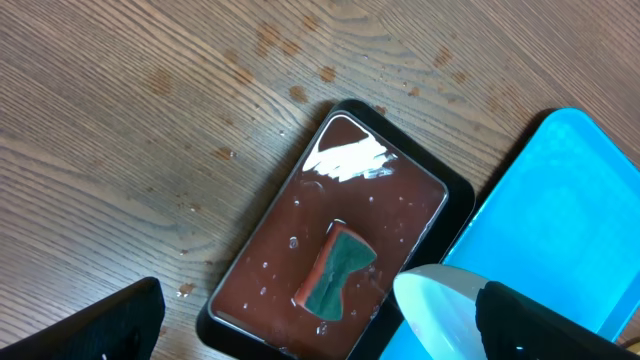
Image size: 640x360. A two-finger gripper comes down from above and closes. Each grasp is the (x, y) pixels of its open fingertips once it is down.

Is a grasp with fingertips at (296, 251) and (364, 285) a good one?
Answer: Yes

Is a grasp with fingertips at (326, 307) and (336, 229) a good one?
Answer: No

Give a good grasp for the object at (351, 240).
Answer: [[298, 257], [360, 286]]

